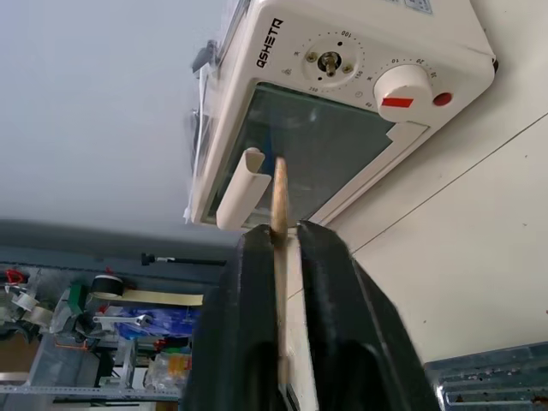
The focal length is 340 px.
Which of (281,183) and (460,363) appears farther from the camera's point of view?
(460,363)

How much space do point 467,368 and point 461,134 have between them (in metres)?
0.188

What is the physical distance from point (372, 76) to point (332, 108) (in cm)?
4.0

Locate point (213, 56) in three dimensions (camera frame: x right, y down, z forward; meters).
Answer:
(-0.055, -0.149, 0.339)

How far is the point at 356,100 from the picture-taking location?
9.81 inches

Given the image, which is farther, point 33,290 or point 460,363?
point 33,290

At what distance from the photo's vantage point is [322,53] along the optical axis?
21.8 centimetres

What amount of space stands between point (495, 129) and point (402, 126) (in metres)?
0.069

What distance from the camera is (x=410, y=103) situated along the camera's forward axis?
23.3 cm

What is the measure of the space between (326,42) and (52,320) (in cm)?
136.6

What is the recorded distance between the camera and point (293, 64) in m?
0.225

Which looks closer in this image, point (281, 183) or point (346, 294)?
point (346, 294)

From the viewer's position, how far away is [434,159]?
0.323 m

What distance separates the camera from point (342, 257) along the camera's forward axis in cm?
7.4

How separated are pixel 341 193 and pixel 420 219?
0.091 metres

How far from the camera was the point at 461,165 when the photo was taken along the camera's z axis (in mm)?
289

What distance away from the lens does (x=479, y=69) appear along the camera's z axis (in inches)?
8.97

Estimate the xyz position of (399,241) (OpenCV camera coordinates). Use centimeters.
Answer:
(14.0, 3.9, 36.1)

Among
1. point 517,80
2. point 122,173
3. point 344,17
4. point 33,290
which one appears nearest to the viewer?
point 344,17

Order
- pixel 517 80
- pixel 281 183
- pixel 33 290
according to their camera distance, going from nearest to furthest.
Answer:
pixel 281 183, pixel 517 80, pixel 33 290

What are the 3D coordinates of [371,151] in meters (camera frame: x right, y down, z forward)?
(0.096, -0.051, 0.314)

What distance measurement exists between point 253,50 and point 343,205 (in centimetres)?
23.7

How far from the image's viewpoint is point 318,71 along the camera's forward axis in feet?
0.751
